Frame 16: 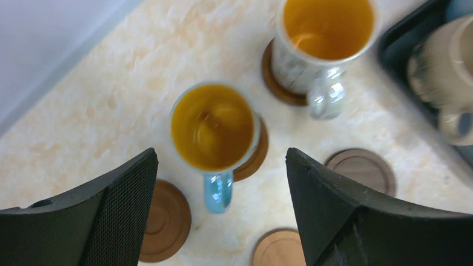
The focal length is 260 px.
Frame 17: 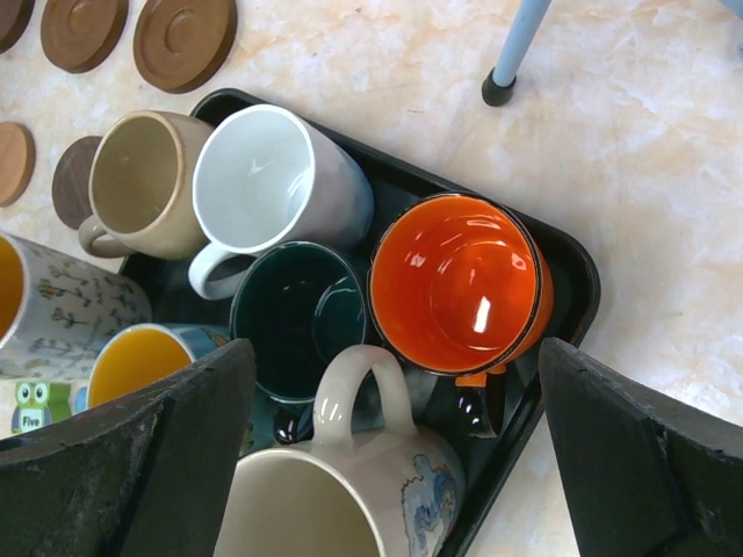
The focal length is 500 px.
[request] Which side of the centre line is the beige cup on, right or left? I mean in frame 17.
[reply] left
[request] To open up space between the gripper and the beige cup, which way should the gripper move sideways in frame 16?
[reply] left
